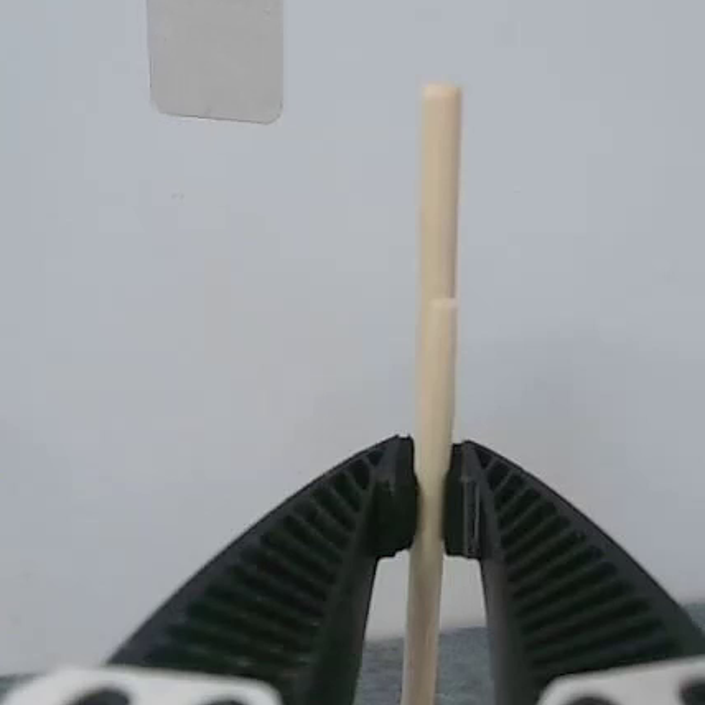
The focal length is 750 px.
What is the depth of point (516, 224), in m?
0.377
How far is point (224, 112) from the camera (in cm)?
32.9
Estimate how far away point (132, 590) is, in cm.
44.3
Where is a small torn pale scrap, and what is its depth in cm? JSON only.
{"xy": [216, 43], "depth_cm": 32.2}
